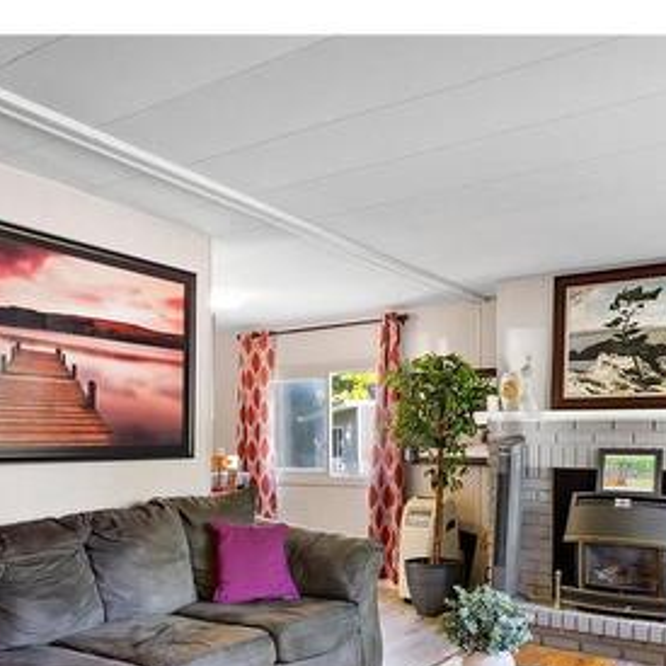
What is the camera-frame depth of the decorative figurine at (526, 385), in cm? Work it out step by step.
Edge pixels: (525, 355), (530, 410)
True span across the view ≈ 37.9 cm
Apparent span = √((530 - 525)² + (410 - 355)²) = 55 px
Focal length ≈ 710 px
Distance = focal length × true span / apparent span = 710 × 37.9 / 55 = 489.3 cm
